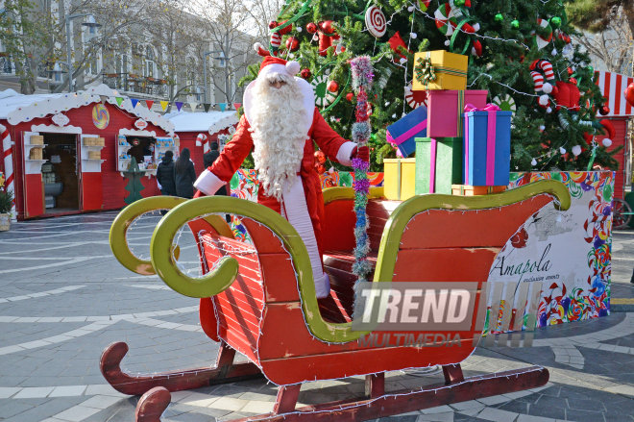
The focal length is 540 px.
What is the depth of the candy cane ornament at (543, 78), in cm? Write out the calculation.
Edge pixels: (538, 58), (547, 94)
True size ≈ 28.4 cm
Size in pixels = √((547 - 538)² + (94 - 58)²) = 37 px
Depth = focal length × true size / size in pixels = 540 × 28.4 / 37 = 414.5 cm
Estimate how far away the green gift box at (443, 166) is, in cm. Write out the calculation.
Edge pixels: (438, 137), (438, 193)
True size ≈ 30.7 cm
Size in pixels = 193 - 137 = 56 px
Depth = focal length × true size / size in pixels = 540 × 30.7 / 56 = 296.0 cm
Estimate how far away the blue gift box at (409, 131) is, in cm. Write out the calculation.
Edge pixels: (387, 141), (427, 115)
True size ≈ 29.3 cm
Size in pixels = √((427 - 387)² + (141 - 115)²) = 48 px
Depth = focal length × true size / size in pixels = 540 × 29.3 / 48 = 329.6 cm
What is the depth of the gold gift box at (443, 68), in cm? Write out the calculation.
Edge pixels: (413, 70), (467, 70)
True size ≈ 30.2 cm
Size in pixels = 467 - 413 = 54 px
Depth = focal length × true size / size in pixels = 540 × 30.2 / 54 = 302.0 cm
